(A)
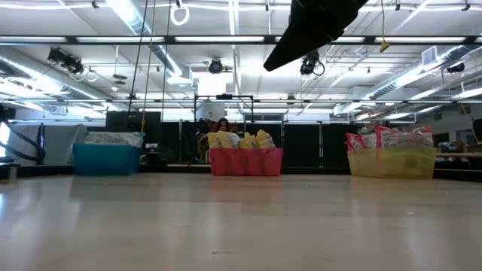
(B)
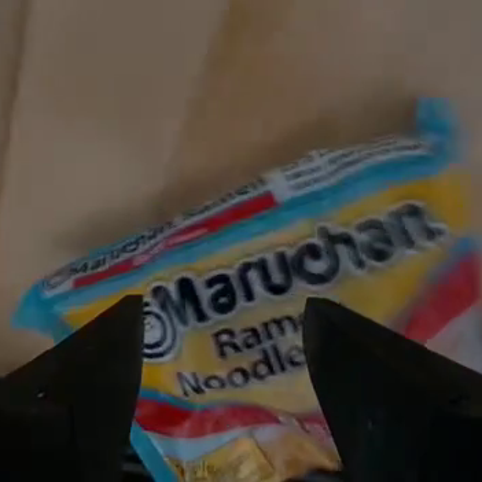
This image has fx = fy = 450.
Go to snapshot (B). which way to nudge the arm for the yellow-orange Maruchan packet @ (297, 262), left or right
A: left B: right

B: right

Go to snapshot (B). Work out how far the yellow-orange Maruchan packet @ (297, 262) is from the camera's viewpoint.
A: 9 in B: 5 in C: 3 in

B: 5 in

